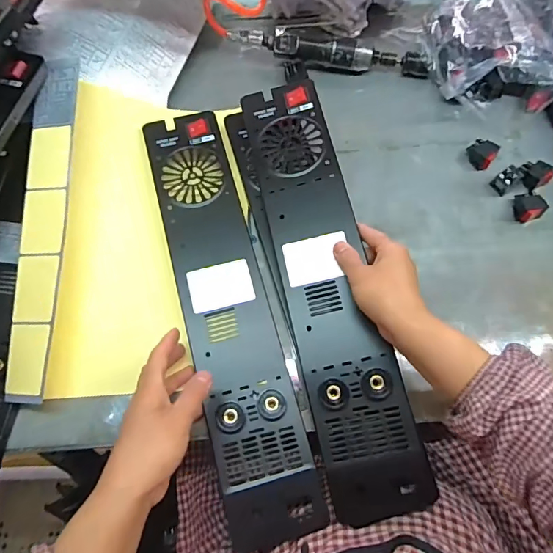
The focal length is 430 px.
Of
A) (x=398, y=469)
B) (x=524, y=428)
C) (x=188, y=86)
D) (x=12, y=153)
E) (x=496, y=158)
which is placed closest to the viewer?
(x=524, y=428)

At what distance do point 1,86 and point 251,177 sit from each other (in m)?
0.296

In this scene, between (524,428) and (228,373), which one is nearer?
(524,428)

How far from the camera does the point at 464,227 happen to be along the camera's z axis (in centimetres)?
54.6

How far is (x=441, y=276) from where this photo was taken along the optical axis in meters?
0.524

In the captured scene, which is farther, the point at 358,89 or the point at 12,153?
the point at 358,89

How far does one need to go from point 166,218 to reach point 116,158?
100 millimetres

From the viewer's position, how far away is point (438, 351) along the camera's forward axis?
36.8 centimetres

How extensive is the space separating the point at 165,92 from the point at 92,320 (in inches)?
13.04

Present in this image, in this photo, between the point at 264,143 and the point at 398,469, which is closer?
the point at 398,469

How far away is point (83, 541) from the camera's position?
0.305m

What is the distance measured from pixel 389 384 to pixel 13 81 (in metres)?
0.518

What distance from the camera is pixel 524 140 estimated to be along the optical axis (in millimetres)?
590

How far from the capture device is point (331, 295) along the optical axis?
463 mm

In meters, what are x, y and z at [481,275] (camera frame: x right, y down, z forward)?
(0.247, -0.001, 0.521)

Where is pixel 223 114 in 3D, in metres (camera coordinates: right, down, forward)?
(-0.070, -0.215, 0.572)

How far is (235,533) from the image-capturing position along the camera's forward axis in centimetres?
41.5

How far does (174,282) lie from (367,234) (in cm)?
22.4

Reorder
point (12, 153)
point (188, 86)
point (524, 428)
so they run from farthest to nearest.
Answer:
point (188, 86)
point (12, 153)
point (524, 428)

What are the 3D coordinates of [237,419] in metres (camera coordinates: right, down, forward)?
(-0.040, 0.147, 0.444)

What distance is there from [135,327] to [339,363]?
24.4 cm

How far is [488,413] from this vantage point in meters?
0.337

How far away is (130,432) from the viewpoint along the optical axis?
343 millimetres
